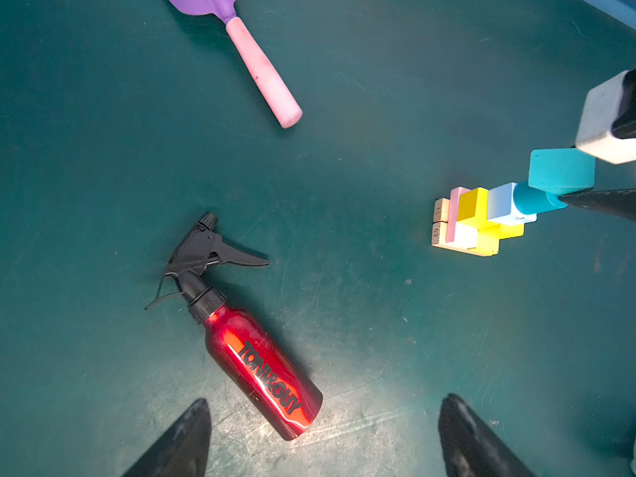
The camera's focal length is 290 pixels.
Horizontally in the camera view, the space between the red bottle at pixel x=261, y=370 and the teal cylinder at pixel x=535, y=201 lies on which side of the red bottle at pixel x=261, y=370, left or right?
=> right
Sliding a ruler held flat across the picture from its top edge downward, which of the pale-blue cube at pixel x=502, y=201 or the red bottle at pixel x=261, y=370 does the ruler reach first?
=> the pale-blue cube
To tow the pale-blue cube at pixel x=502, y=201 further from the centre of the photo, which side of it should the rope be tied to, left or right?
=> right
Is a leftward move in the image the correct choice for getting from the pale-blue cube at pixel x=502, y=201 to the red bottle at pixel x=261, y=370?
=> yes
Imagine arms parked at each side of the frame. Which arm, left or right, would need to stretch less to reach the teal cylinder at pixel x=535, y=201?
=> right
